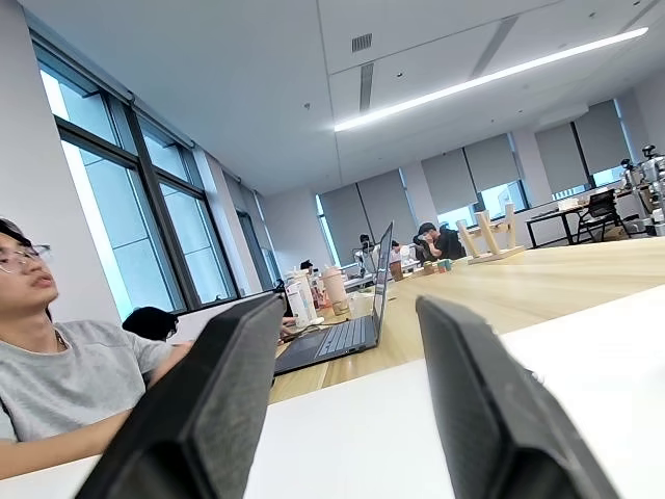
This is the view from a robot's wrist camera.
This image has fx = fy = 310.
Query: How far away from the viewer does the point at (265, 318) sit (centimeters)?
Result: About 8.5 cm
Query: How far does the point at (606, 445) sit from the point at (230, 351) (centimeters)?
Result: About 22.8 cm
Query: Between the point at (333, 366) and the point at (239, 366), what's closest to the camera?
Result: The point at (239, 366)
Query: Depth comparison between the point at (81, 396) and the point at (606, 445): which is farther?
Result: The point at (81, 396)
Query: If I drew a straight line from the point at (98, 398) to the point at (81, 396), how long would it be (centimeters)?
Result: About 3.2 cm
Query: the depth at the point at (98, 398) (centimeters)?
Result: About 68.4 cm
